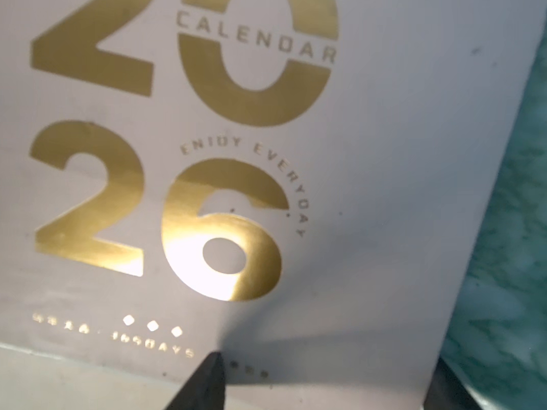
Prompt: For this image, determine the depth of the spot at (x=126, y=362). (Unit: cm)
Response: 10.3 cm

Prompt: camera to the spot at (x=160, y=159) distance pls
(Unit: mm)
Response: 82 mm

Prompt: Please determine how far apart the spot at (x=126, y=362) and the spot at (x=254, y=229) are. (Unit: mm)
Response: 54 mm

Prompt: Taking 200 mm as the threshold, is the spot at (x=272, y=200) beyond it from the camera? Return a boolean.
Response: false

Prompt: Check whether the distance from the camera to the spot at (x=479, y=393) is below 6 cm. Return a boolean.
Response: false

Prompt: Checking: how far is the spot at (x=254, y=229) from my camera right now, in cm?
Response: 8.4 cm

